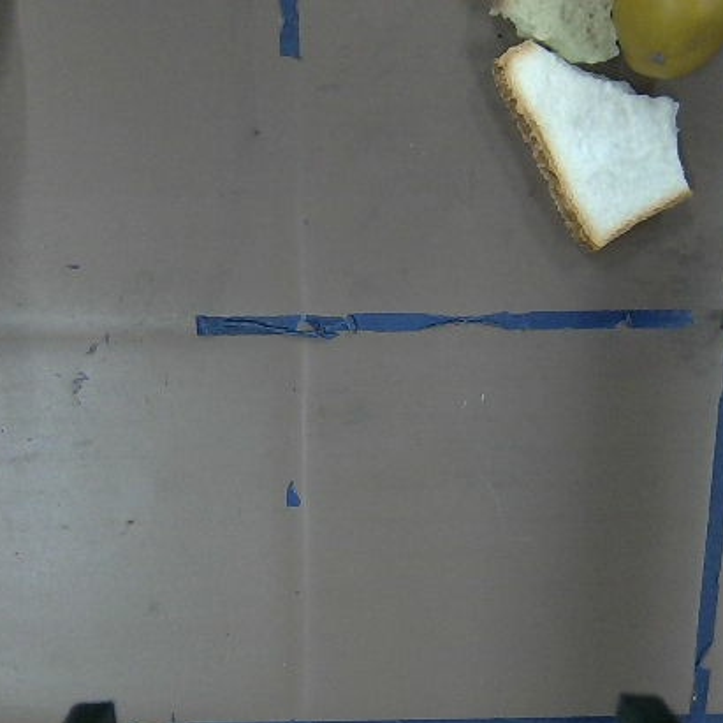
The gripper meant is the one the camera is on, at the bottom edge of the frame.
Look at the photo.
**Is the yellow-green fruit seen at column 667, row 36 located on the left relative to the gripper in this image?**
No.

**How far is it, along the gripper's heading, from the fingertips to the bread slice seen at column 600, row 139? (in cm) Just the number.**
26.9

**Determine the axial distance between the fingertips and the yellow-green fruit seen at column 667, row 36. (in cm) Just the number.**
23.2

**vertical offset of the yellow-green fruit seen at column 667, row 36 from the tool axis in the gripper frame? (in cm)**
up by 20.7

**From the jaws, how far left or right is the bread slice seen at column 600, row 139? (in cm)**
right by 13.7

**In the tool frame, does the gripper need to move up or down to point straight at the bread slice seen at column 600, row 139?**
up

